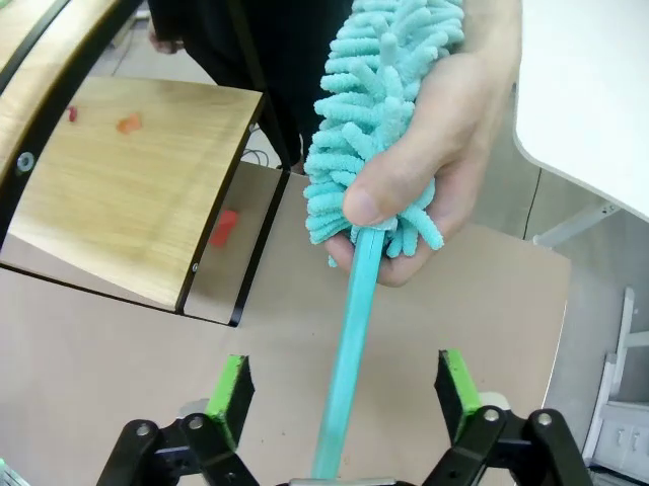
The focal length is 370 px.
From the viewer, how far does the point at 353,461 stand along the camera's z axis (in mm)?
366

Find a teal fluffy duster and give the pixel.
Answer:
(385,91)

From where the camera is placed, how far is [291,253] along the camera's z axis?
1.409ft

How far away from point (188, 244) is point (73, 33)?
0.185 metres

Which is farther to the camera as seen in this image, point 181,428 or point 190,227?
point 190,227

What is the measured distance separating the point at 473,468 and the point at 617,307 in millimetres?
1686

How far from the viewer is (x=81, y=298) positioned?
0.428 meters

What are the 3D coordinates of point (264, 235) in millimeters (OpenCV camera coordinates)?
(-69, -18, 436)

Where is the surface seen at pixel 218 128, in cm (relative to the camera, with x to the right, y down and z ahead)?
(-8.8, -10.5, 29.5)

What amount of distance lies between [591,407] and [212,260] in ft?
5.101

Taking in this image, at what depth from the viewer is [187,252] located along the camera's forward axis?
0.268m

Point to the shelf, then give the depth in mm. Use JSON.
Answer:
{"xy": [123, 193], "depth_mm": 286}

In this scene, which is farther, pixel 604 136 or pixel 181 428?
pixel 604 136

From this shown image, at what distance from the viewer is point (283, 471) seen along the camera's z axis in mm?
367

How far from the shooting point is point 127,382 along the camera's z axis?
399 mm

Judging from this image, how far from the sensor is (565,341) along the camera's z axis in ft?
3.897

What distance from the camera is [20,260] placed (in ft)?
1.471

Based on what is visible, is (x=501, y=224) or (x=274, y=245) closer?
(x=274, y=245)

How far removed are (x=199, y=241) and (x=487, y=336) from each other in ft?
1.090
